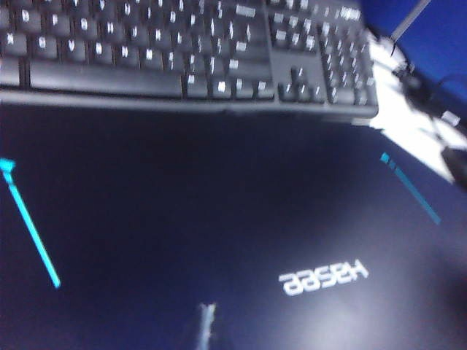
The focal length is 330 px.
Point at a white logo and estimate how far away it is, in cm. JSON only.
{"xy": [299, 282], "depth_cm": 21.8}
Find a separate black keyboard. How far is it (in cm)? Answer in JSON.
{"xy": [242, 56], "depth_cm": 31.9}
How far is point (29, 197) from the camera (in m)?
0.181
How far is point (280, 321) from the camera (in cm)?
19.8
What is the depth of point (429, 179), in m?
0.337
